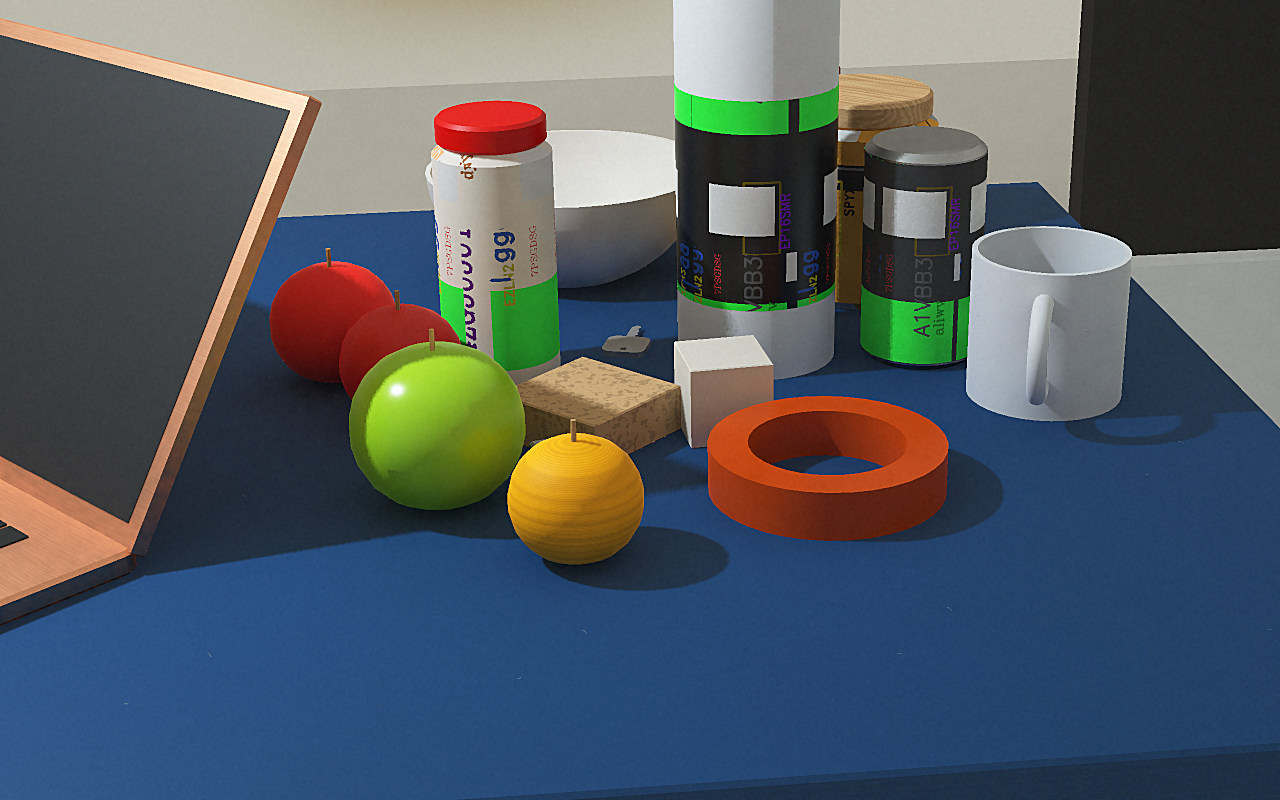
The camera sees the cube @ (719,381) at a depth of 0.993 m.
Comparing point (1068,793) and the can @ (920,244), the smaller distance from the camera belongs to point (1068,793).
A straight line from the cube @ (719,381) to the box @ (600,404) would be 0.060 m long.
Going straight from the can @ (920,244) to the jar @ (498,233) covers 0.225 m.
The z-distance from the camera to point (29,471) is 0.945 m.
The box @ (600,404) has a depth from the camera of 0.996 m.
